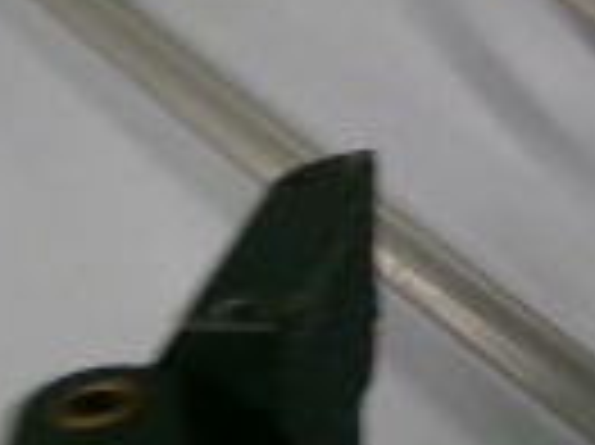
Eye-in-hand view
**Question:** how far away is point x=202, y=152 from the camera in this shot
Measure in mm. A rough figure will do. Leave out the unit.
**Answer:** 203

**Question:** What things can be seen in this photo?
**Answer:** A dark gripper part, a long shiny rod and a pale surface

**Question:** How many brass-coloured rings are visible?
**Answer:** One

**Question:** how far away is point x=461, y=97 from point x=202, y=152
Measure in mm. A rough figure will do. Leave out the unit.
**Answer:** 52

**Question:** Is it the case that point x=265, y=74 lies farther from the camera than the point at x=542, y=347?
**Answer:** Yep.

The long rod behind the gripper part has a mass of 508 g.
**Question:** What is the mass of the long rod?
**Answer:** 508 g

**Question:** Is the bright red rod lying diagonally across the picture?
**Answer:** There is a rod lying diagonally, but it is a silvery grey-beige colour, not bright red.

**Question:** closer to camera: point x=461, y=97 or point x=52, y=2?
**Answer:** point x=461, y=97

